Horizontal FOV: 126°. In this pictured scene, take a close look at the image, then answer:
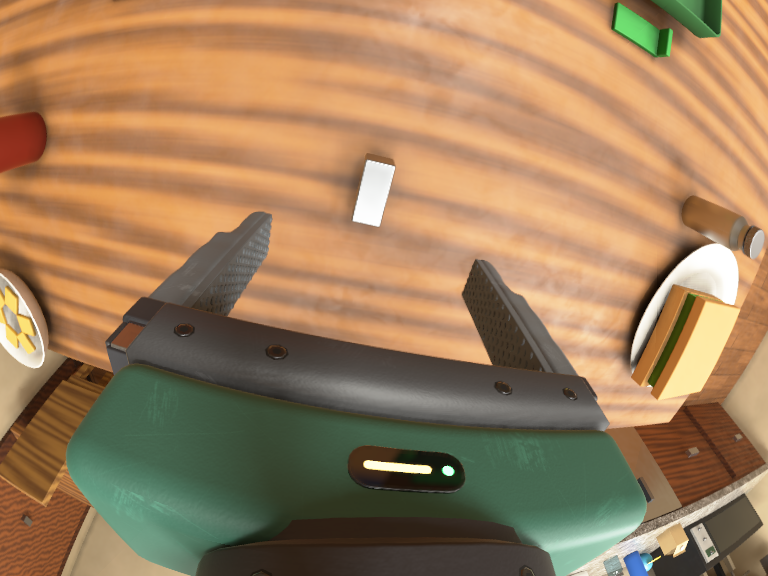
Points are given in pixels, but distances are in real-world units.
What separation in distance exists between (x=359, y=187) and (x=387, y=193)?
0.077ft

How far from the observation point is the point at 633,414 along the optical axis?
50.4 centimetres

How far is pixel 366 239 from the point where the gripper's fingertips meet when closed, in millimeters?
156

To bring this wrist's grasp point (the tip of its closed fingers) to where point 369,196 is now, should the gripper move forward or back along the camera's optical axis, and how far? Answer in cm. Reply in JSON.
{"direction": "forward", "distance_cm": 9.6}

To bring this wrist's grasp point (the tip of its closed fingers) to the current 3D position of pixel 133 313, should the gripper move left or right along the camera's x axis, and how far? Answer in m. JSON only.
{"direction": "left", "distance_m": 0.060}

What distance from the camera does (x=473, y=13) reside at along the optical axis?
238 mm

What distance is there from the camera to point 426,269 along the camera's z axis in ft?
1.163

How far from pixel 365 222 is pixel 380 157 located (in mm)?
59

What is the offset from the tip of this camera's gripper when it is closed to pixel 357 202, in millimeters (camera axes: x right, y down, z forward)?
(-15, -54, 98)

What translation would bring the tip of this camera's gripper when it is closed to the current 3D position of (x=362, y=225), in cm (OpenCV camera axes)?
(-1.4, -4.3, 14.6)

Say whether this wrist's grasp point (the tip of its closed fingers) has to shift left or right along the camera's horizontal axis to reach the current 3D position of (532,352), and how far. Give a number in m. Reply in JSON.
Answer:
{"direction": "right", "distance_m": 0.059}

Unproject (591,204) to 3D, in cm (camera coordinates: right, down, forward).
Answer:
(22.6, -9.1, 32.5)

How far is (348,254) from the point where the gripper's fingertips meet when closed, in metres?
0.162

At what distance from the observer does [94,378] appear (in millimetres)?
1654

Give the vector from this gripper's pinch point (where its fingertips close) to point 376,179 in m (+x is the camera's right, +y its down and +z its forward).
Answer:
(0.001, -0.071, 0.089)

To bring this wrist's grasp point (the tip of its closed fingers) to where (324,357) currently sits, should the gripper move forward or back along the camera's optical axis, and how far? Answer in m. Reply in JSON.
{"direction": "back", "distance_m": 0.115}

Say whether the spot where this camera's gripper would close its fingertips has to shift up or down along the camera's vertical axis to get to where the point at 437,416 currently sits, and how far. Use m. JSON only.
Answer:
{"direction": "down", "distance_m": 0.042}

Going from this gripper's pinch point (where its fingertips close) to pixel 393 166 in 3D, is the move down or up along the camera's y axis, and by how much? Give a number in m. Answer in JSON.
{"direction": "up", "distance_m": 0.081}

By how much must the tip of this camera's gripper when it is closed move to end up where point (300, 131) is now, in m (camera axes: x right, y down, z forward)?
(-0.069, -0.124, 0.102)

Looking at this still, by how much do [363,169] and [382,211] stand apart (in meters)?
0.039
